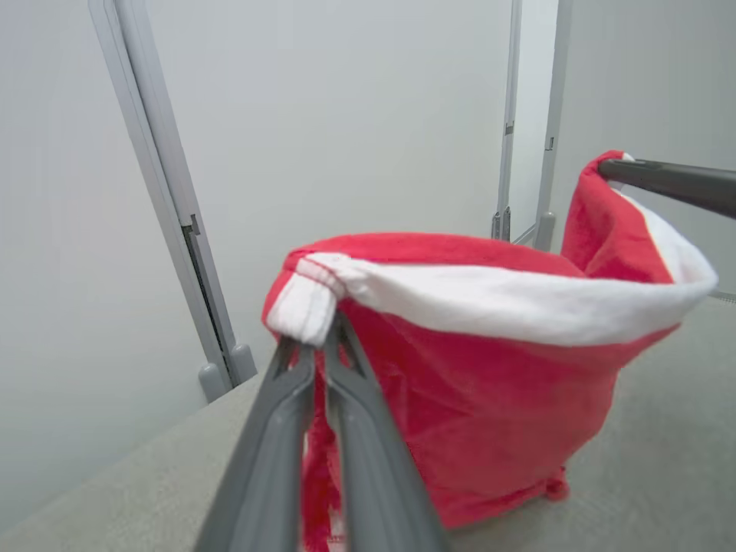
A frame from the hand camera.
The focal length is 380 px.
Estimate the distance from the camera to point (499, 27). Give it in cm. Roughly is fine.
=> 100 cm
So how far away from us is point (340, 213) in this picture in cm? Roughly is fine.
=> 77 cm
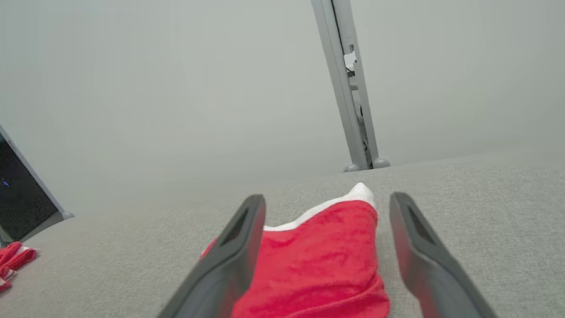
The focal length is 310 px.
Estimate the distance from the camera to point (375, 82). Give it in cm. Roughly is fine.
=> 61 cm
So how far away from us is point (457, 20) in this picture in cm? Roughly is fine.
=> 51 cm
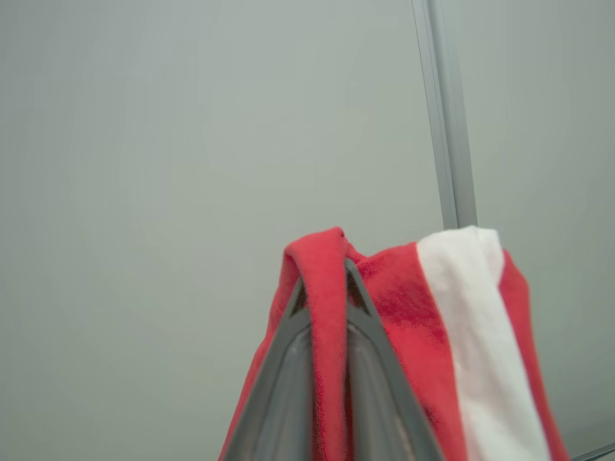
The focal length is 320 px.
Estimate the distance from the camera to point (487, 120). Give it in cm. Roughly is fine.
=> 45 cm
So how far away from us is point (105, 299) in this picture in cm? Roughly is fine.
=> 45 cm
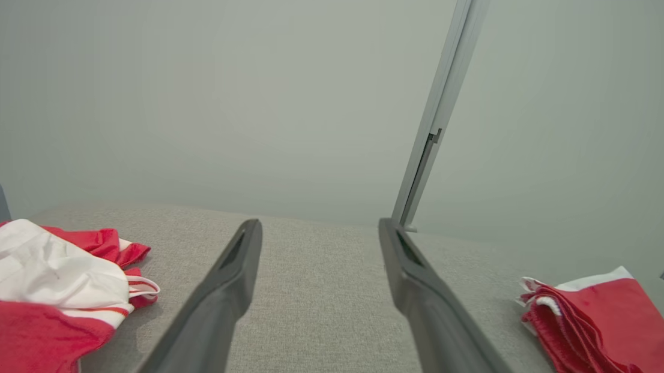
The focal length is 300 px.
Estimate the distance from the camera to point (207, 127). Give it in cm. Roughly is fine.
=> 60 cm
So how far away from us is point (450, 273) in this picture in cm? Roughly is fine.
=> 37 cm
